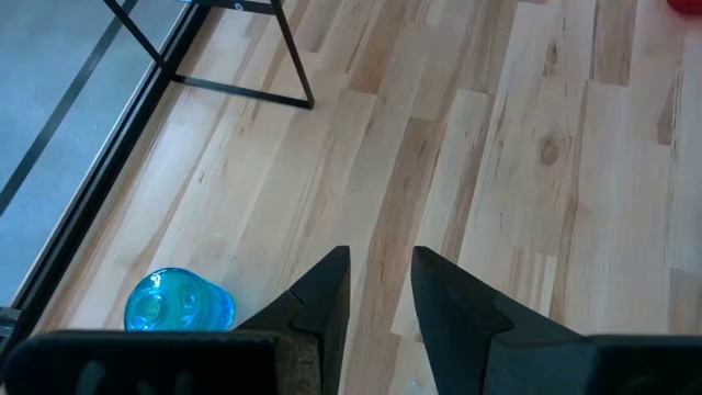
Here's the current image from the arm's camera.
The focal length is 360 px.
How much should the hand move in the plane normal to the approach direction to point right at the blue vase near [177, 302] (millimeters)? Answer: 151 millimeters to the left, 117 millimeters down.
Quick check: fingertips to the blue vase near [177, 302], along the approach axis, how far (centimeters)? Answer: 14.0 centimeters.
